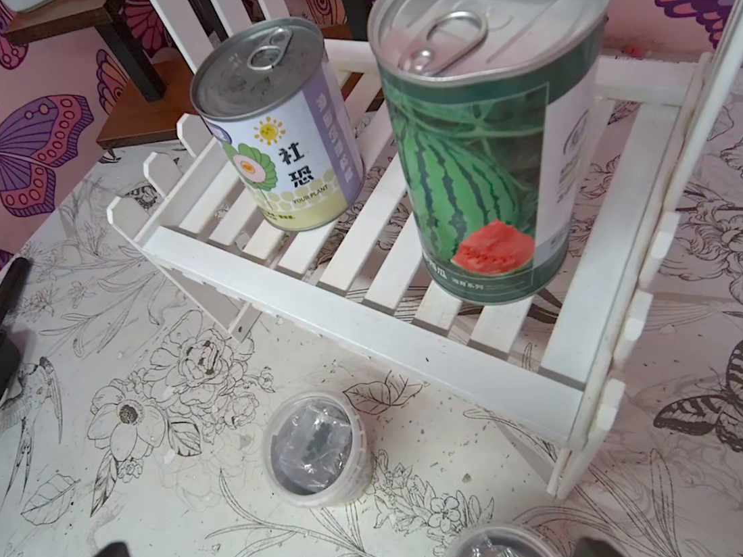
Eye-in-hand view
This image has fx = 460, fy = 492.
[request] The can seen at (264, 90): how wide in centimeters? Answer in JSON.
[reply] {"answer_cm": 7}
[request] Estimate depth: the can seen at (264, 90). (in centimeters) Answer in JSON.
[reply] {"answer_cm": 23}
